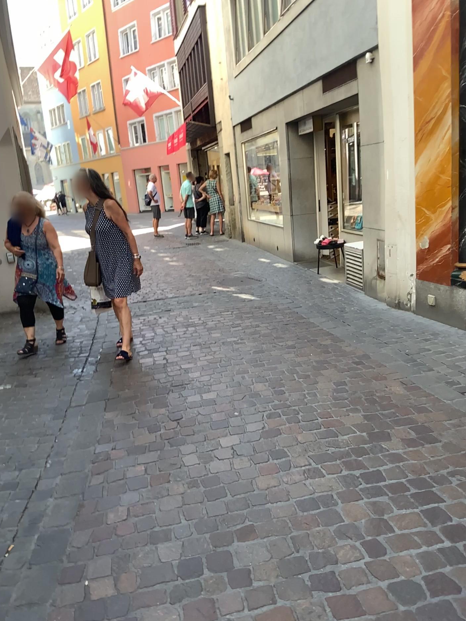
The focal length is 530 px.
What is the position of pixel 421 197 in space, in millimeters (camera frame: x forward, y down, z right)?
(4612, -987, 1647)

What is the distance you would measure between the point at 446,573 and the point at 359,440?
100 cm

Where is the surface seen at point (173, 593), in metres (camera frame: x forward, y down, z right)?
(1.86, 1.00, -0.21)

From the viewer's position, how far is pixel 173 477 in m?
2.62

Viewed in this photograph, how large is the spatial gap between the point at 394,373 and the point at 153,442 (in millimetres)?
1769

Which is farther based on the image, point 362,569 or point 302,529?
point 302,529

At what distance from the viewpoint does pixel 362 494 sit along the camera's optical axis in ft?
7.64

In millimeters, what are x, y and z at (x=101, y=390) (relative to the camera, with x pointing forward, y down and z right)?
(3903, 593, -968)

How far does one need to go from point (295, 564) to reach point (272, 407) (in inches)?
55.1

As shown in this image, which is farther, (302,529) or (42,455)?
(42,455)

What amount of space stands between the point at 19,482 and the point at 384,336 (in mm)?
3116

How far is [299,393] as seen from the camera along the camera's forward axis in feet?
11.5

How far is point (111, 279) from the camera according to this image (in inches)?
182

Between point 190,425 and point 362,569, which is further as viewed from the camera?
point 190,425

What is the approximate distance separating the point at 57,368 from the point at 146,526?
2.54 metres

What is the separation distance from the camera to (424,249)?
4.76 meters

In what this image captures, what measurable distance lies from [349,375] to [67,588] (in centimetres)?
237

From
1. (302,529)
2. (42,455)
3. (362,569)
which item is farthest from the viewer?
(42,455)

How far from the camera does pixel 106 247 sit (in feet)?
14.9

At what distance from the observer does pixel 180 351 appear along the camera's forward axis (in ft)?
15.2

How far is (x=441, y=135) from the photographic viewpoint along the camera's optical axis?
4353 mm

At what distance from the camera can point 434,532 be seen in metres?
2.06

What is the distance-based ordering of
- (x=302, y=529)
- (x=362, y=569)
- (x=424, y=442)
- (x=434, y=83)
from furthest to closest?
1. (x=434, y=83)
2. (x=424, y=442)
3. (x=302, y=529)
4. (x=362, y=569)
